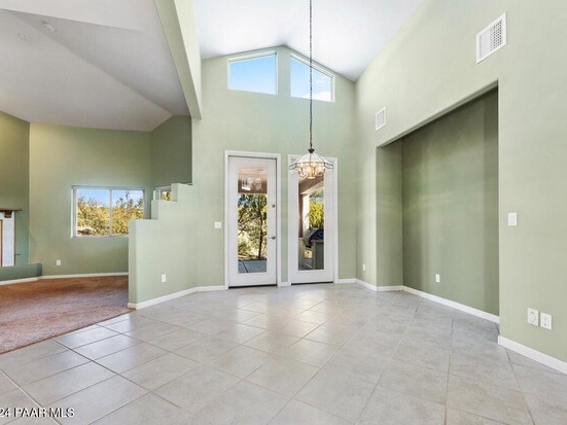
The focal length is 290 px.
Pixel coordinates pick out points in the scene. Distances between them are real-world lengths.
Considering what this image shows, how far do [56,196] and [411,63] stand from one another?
24.8 ft

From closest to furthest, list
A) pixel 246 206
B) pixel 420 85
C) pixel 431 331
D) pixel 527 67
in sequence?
1. pixel 527 67
2. pixel 431 331
3. pixel 420 85
4. pixel 246 206

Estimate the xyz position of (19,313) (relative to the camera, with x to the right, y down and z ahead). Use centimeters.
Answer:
(-349, 134, 410)

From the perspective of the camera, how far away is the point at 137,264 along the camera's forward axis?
417 centimetres

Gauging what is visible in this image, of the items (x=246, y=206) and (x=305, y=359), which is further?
(x=246, y=206)

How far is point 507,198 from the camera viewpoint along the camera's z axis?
2.58 m

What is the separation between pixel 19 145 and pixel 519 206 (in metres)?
8.75

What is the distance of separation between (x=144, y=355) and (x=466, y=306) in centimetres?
375

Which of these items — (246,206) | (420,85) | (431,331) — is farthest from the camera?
(246,206)

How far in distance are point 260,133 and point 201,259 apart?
2504mm

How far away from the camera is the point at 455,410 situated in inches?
68.9

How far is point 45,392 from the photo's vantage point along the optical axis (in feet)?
7.01

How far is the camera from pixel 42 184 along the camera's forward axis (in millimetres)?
6724

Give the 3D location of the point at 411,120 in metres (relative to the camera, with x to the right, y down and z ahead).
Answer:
(1.78, -1.27, 3.92)

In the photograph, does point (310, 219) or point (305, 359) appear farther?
point (310, 219)

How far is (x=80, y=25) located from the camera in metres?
3.45

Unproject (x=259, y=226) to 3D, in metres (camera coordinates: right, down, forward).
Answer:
(-0.42, 0.26, 5.40)

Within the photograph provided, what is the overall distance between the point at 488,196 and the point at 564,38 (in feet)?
5.70

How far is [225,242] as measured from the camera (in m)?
5.24

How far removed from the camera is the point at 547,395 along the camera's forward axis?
1.84m

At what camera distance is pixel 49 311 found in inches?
163

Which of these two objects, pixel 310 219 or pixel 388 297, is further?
pixel 310 219

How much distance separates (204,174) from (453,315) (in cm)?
434
